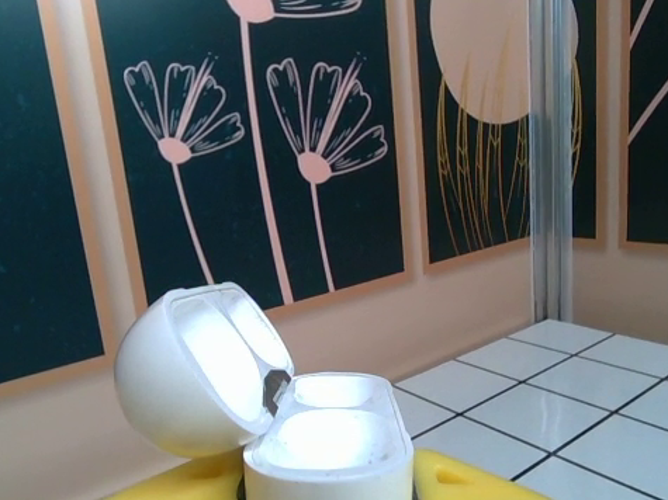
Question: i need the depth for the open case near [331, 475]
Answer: 67 mm

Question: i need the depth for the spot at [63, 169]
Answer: 438 mm

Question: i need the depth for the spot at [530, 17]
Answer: 764 mm

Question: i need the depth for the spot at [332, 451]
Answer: 76 mm

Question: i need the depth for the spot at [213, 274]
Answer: 523 mm

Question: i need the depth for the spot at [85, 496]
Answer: 465 mm

